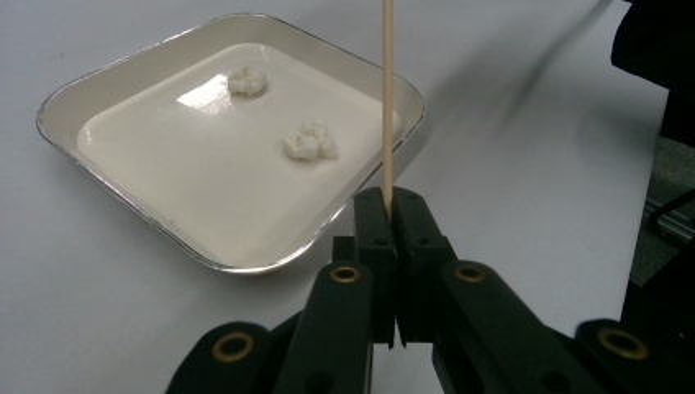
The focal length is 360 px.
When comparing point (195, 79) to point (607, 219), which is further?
point (195, 79)

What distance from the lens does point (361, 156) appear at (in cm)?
18.8

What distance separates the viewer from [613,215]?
185mm

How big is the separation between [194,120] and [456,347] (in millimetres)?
176

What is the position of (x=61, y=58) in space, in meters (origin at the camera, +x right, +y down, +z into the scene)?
(-0.173, -0.084, 0.214)

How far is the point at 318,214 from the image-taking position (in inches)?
6.39

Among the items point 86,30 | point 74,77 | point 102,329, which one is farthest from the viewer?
point 86,30

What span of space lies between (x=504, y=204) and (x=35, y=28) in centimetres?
30.8

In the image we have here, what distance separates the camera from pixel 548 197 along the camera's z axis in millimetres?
187

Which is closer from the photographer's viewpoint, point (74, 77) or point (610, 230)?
point (610, 230)

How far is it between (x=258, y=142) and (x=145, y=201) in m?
0.060

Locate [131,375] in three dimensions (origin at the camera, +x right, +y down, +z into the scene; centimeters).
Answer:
(-7.1, 5.9, 11.7)

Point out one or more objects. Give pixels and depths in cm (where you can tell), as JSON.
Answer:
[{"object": "thin wooden skewer", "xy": [389, 99]}, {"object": "tray", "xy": [187, 173], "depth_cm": 16.9}]

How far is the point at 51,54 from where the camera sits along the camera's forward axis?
214 mm

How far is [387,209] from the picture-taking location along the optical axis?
0.312 ft

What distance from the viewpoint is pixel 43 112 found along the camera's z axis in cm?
15.9

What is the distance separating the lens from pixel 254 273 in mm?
126

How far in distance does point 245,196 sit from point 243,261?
0.034 m
